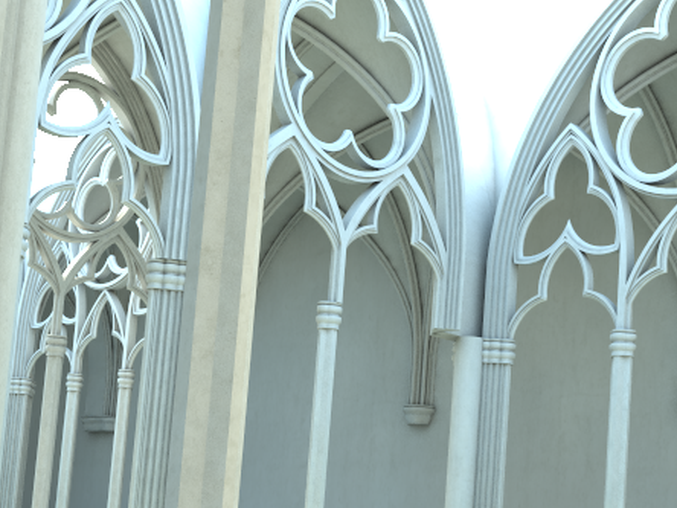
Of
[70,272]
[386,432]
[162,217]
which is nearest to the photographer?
[162,217]

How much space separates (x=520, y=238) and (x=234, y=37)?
10560 millimetres

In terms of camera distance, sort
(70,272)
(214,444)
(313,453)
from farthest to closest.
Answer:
1. (70,272)
2. (313,453)
3. (214,444)

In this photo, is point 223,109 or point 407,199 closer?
point 223,109

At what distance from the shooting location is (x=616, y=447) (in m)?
12.4

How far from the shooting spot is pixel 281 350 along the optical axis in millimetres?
22439

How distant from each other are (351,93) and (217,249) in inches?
549

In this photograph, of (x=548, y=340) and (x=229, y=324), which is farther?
(x=548, y=340)

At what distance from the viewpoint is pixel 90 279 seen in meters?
16.1

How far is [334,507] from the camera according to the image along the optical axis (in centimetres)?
2077

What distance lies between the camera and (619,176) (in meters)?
13.0

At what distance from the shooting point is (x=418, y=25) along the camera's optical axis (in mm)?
13448

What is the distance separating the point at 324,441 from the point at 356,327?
9240mm

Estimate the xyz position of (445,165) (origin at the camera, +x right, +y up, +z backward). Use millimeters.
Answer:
(1052, 859, -13565)

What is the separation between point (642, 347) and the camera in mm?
17442

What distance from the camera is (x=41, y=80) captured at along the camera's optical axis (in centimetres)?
1037

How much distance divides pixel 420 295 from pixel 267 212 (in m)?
3.47

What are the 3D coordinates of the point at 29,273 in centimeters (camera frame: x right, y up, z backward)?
(-470, -30, -2043)

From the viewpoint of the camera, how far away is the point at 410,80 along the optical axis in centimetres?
1394

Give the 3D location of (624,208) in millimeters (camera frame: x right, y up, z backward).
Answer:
(2678, 415, -12978)

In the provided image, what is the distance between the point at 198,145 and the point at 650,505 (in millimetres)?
14460

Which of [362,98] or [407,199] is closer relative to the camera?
[407,199]

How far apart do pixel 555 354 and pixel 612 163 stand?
226 inches
